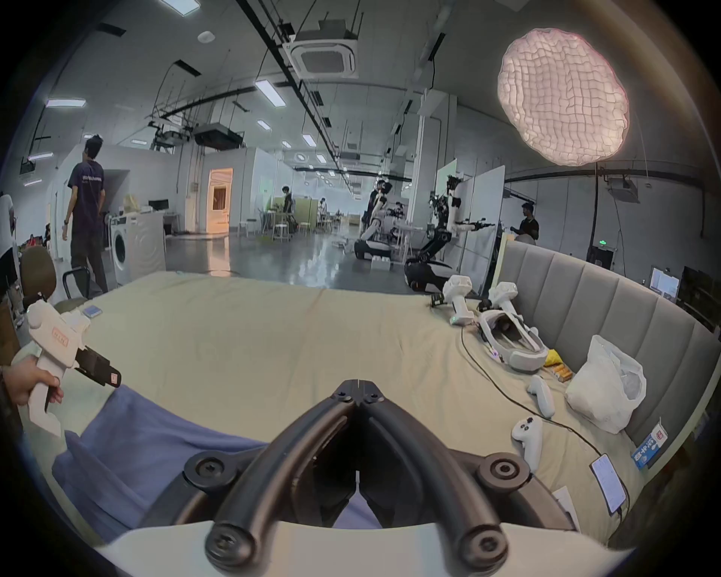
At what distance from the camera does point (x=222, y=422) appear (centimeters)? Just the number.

27

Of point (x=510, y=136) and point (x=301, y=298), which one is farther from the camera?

point (x=510, y=136)

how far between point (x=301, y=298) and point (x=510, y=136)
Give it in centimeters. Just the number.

821

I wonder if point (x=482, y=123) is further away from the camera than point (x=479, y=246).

yes

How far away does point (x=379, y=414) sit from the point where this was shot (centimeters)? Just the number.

7

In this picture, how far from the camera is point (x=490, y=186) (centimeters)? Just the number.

230

